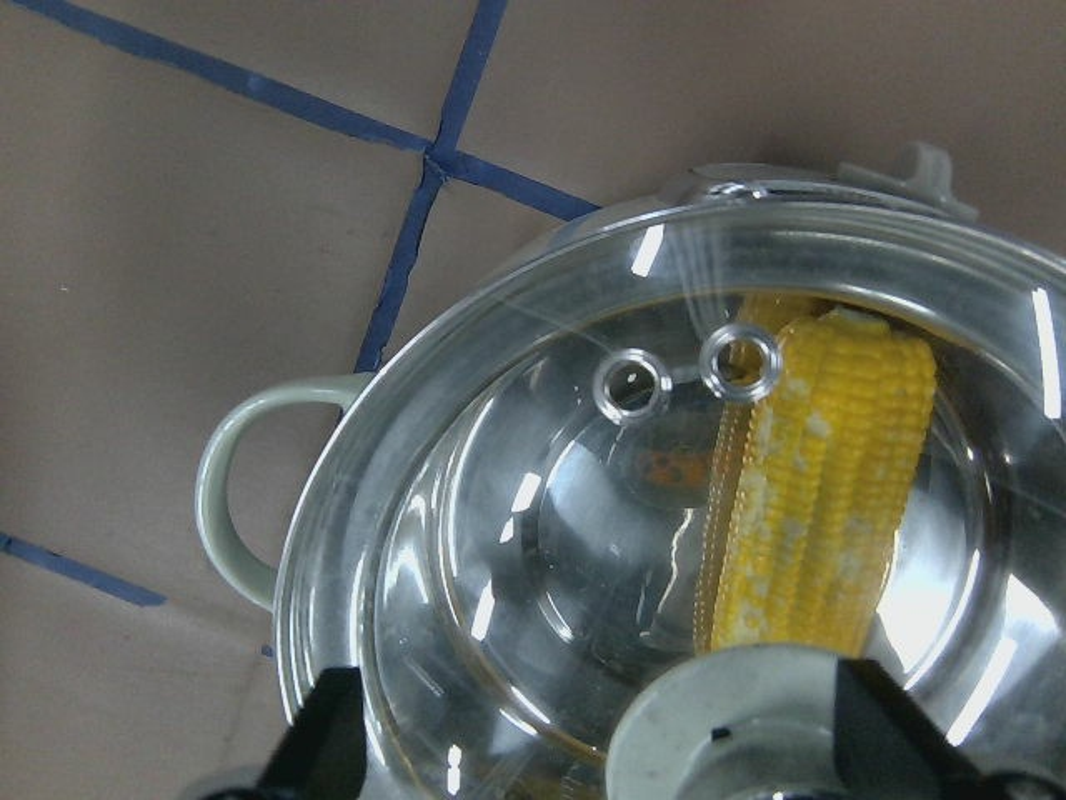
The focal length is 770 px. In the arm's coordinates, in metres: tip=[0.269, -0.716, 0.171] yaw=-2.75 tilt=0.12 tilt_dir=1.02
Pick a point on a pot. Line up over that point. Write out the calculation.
Pot: pixel (497, 545)
Spot straight below the gripper: (602, 487)
Offset right in the image ≈ -0.039 m
Offset up in the image ≈ -0.019 m
Image right, in the arm's axes = (cos(yaw), sin(yaw)) = (cos(-2.75), sin(-2.75)) = (-0.924, -0.382)
Image up, in the arm's axes = (-sin(yaw), cos(yaw)) = (0.382, -0.924)
Move = offset right × image right + offset up × image up = -0.039 × (-0.924, -0.382) + (-0.019) × (0.382, -0.924) = (0.029, 0.032) m
Target = tip + move = (0.269, -0.716) + (0.029, 0.032) = (0.298, -0.684) m
Length of the move = √(0.029² + 0.032²) = 0.043 m
Lined up before the move (within 0.02 m)? 0.043 ≥ 0.02, so no
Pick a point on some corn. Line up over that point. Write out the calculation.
Corn: pixel (835, 442)
Spot straight below the gripper: (602, 487)
Offset right in the image ≈ 0.066 m
Offset up in the image ≈ 0.033 m
Image right, in the arm's axes = (cos(yaw), sin(yaw)) = (cos(-2.75), sin(-2.75)) = (-0.924, -0.382)
Image up, in the arm's axes = (-sin(yaw), cos(yaw)) = (0.382, -0.924)
Move = offset right × image right + offset up × image up = 0.066 × (-0.924, -0.382) + 0.033 × (0.382, -0.924) = (-0.048, -0.056) m
Target = tip + move = (0.269, -0.716) + (-0.048, -0.056) = (0.221, -0.772) m
Length of the move = √((-0.048)² + (-0.056)²) = 0.074 m
Lined up before the move (within 0.02 m)? 0.074 ≥ 0.02, so no
